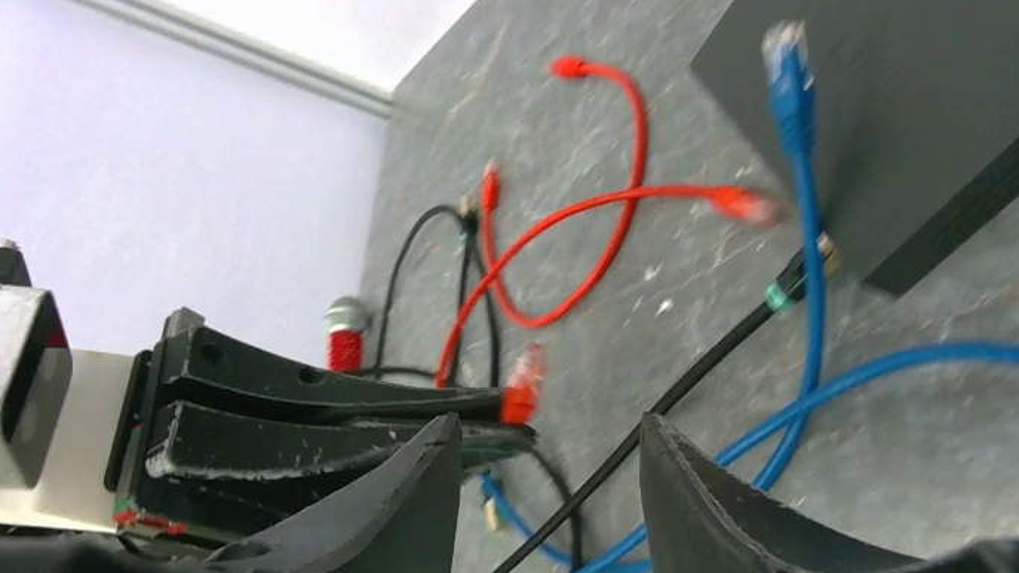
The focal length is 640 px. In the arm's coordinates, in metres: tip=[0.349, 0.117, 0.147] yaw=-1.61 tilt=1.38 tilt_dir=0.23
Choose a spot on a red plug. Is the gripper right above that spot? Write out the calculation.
Red plug: at (740, 202)
Where the gripper would land: (875, 482)
Gap right in the image ≈ -0.040 m
Gap up in the image ≈ 0.137 m
Image right, in the arm's axes = (cos(yaw), sin(yaw)) = (cos(-1.61), sin(-1.61)) = (-0.039, -0.999)
Image up, in the arm's axes = (-sin(yaw), cos(yaw)) = (0.999, -0.039)
Move = gap right × image right + gap up × image up = -0.040 × (-0.039, -0.999) + 0.137 × (0.999, -0.039) = (0.138, 0.035) m
Target = tip + move = (0.349, 0.117) + (0.138, 0.035) = (0.487, 0.152) m
Length of the move = √(0.138² + 0.035²) = 0.142 m
Lined up (within 0.02 m)? 0.142 ≥ 0.02, so no
